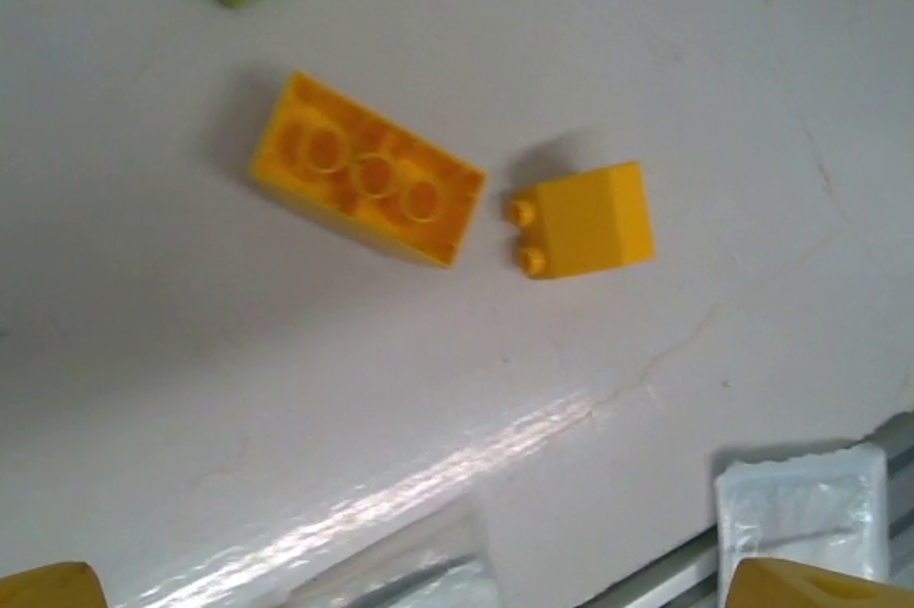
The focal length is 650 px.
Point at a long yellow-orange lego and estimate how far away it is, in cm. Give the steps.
Position in the image: (366, 167)
Endpoints: (268, 123), (464, 230)
Apparent span = sqrt((464 - 268)^2 + (230 - 123)^2) = 223 px
True span ≈ 6.3 cm
Depth = focal length * true span / apparent span = 650 * 6.3 / 223 = 18.4 cm
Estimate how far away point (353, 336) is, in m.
0.208
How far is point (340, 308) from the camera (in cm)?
20.6
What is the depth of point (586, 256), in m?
0.206
